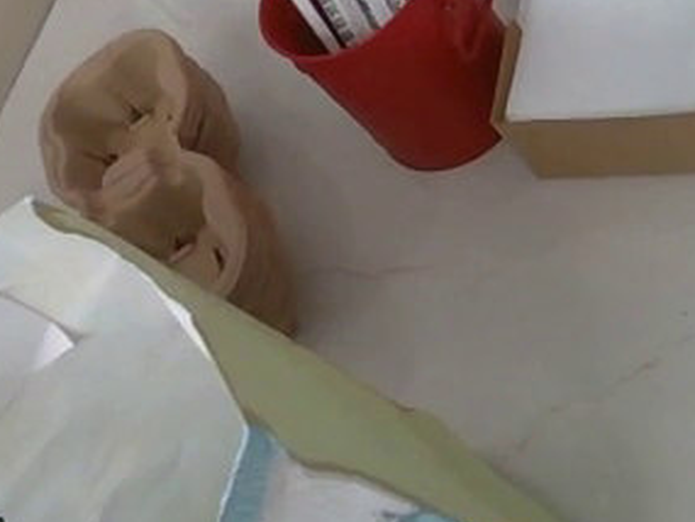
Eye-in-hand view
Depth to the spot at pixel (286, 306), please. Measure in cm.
50 cm.

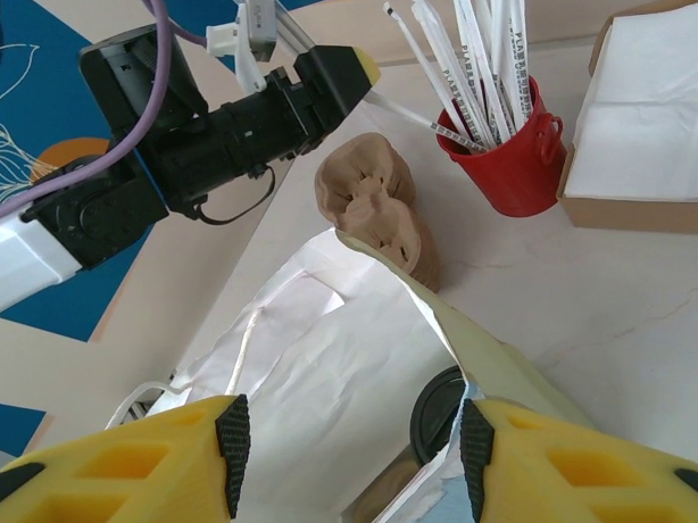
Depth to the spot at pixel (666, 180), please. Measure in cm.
34 cm.

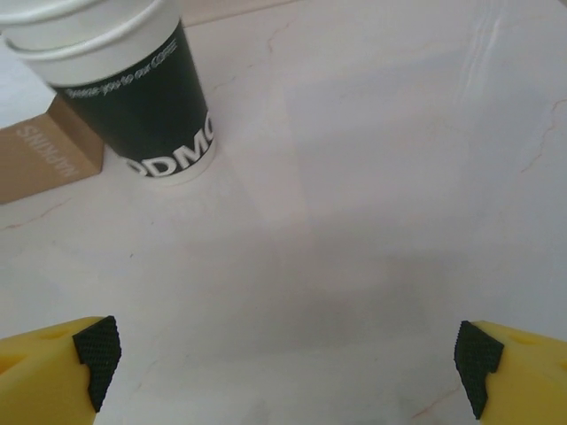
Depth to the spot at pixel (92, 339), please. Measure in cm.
8 cm.

